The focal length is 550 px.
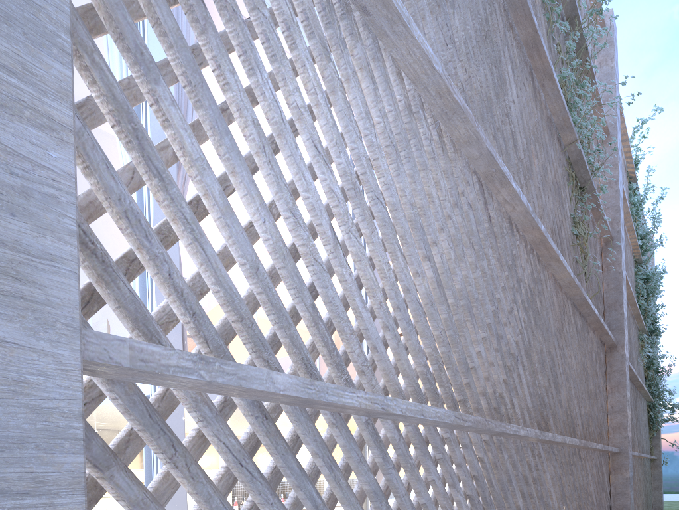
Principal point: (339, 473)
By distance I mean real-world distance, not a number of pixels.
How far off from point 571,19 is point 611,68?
1.37m

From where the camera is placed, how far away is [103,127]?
4.53 m

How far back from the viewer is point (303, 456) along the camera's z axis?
493cm

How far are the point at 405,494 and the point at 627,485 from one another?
3448mm

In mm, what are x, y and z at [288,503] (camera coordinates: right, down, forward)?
(-91, 51, 983)

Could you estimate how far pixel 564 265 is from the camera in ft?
7.94

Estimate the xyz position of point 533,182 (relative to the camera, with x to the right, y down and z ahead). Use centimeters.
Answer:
(82, -124, 231)

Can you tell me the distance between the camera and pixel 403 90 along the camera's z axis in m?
1.27

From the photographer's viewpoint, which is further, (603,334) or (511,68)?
(603,334)

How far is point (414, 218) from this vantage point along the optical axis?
4.31 feet

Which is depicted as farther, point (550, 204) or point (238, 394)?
point (550, 204)

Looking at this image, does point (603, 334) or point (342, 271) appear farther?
point (603, 334)

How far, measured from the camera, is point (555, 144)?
2.78 meters

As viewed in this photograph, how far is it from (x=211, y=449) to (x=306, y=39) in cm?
333

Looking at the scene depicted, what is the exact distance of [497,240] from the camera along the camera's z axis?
1.90 meters

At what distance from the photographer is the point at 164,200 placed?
69 cm

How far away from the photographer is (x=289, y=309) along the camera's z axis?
996 millimetres

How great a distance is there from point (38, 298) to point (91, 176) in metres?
0.29

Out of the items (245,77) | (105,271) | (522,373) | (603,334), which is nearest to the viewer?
(105,271)

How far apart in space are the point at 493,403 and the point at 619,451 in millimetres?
2633

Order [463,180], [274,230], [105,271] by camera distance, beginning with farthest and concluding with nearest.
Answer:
1. [463,180]
2. [274,230]
3. [105,271]

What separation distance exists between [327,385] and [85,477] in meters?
0.44

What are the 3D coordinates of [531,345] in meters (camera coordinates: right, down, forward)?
(0.79, -0.53, 2.24)
